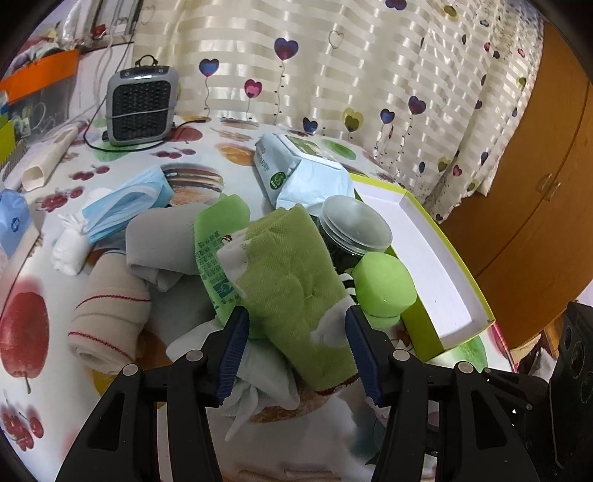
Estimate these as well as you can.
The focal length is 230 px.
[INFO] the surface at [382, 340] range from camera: 8.5 cm
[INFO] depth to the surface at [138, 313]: 10.8 cm
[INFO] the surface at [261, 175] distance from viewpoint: 28.3 cm
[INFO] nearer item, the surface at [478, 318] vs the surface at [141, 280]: the surface at [141, 280]
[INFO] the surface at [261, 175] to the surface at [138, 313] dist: 22.6 cm
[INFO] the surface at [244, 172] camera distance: 30.2 cm
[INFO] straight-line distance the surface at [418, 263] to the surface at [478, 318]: 12.7 cm
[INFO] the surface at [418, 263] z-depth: 28.6 cm
